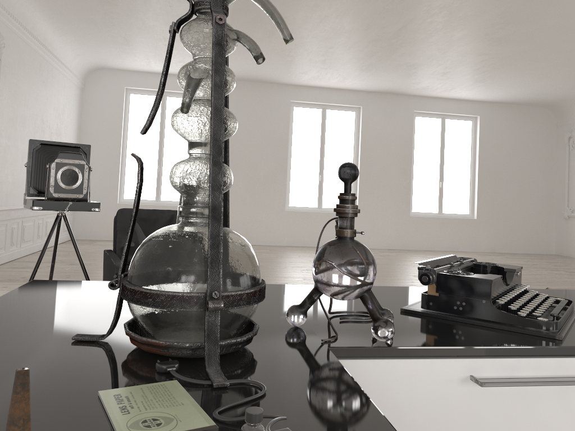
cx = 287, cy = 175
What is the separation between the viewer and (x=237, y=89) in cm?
1162

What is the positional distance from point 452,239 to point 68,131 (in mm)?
9234

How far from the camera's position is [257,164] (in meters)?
11.6

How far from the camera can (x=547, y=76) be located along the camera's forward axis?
9957 millimetres

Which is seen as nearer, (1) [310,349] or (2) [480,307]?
(1) [310,349]

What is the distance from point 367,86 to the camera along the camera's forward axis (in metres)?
11.6

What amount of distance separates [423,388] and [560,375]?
0.85 ft

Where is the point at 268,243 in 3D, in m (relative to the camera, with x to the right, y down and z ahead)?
(-0.44, 1.58, 11.62)

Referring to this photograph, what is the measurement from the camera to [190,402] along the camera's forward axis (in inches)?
22.0

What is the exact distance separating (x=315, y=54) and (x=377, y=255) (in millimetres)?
4419

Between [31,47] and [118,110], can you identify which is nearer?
[31,47]

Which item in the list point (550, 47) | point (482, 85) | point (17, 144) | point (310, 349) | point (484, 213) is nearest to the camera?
point (310, 349)

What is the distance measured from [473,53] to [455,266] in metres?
8.37

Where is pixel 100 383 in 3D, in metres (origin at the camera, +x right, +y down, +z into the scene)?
(-0.23, 0.26, 0.61)

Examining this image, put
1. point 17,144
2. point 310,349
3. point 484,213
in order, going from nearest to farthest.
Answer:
point 310,349 → point 17,144 → point 484,213

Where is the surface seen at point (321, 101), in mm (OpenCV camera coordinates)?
(819, -1797, 11963)

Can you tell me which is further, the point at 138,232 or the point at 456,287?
the point at 138,232

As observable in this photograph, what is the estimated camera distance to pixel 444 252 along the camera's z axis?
1197 cm

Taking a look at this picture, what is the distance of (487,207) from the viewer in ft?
41.4

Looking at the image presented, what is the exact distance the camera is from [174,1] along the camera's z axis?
700 cm

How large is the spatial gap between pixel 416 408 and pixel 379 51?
859cm

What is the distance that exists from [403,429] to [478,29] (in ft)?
25.2

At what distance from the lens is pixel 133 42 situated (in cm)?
906
